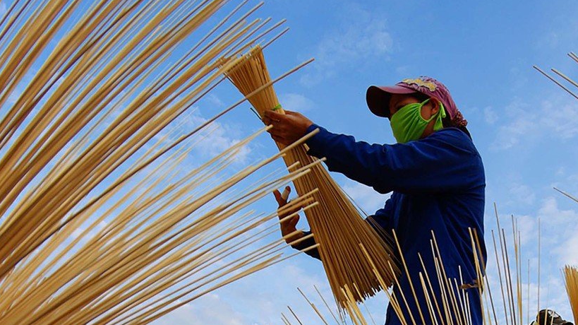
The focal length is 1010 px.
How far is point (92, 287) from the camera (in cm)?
154.0
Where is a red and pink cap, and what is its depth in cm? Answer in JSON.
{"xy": [420, 90], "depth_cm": 303.8}
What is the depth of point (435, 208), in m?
2.84
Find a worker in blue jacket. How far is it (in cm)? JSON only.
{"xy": [419, 288], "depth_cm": 282.4}
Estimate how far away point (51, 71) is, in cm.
149.6
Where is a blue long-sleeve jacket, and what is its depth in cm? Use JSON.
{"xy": [423, 215], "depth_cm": 286.5}
